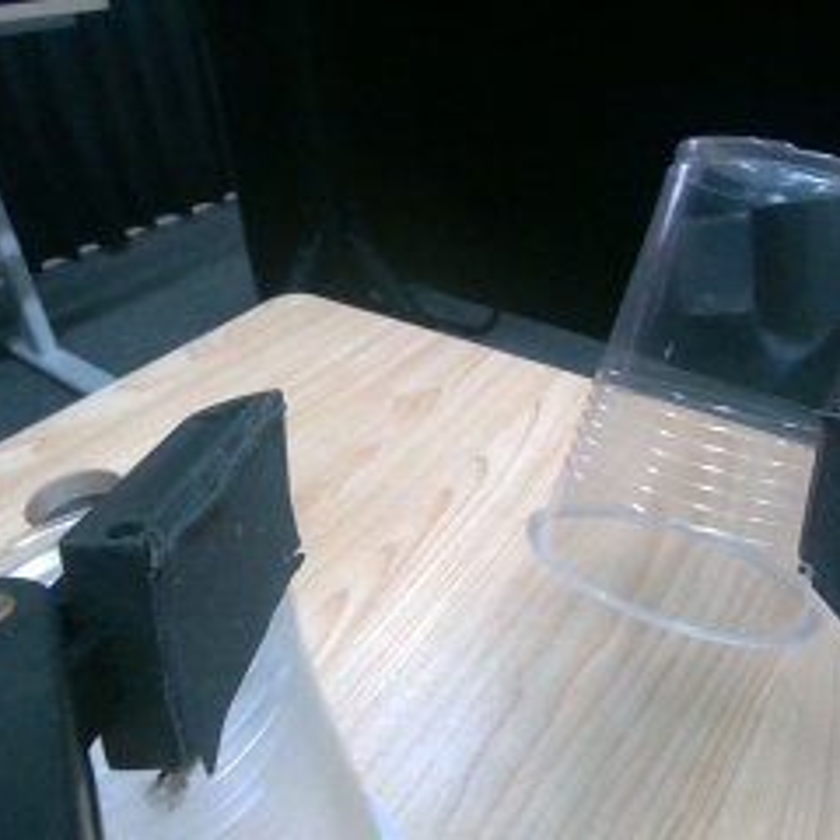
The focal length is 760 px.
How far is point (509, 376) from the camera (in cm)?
49.7
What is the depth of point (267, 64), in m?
1.307
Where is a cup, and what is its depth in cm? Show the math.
Position in the image: (666, 523)
Endpoints: (662, 623), (760, 140)
Span in pixels = √((760 - 662)² + (623 - 140)²) = 493 px
Physical span ≈ 9.8 cm
Distance from the camera = focal length × physical span / span in pixels = 760 × 9.8 / 493 = 15.1 cm
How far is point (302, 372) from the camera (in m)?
0.508
